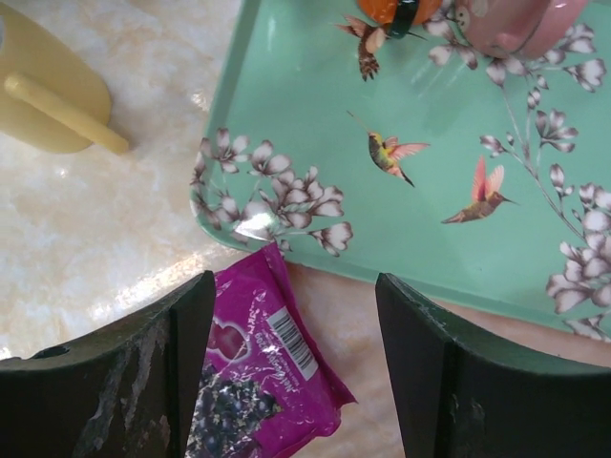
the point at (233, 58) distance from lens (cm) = 31.4
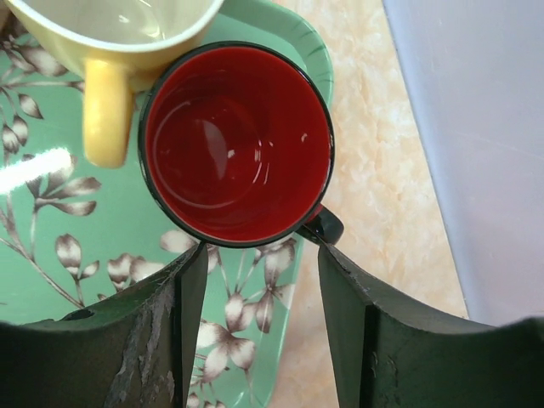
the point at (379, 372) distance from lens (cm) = 7.2
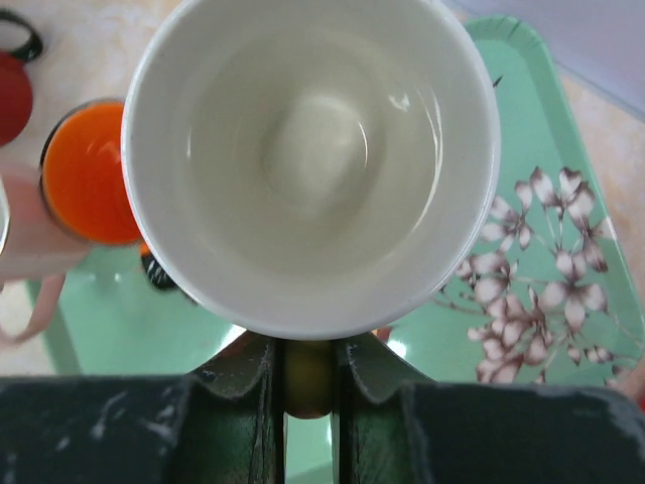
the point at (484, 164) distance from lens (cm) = 9.3
